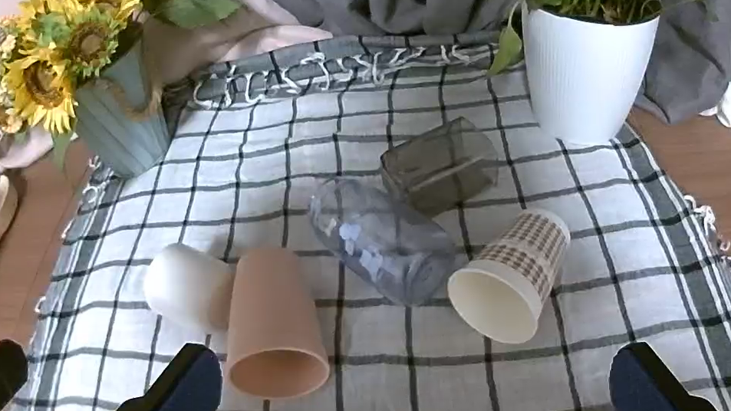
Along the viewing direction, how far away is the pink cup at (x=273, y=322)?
Roughly 30 cm.
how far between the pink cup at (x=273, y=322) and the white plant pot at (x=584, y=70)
Roughly 34 cm.
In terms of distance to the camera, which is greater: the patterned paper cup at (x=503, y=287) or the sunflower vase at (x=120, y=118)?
The sunflower vase.
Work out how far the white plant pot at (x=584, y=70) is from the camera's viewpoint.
Roughly 40 cm.
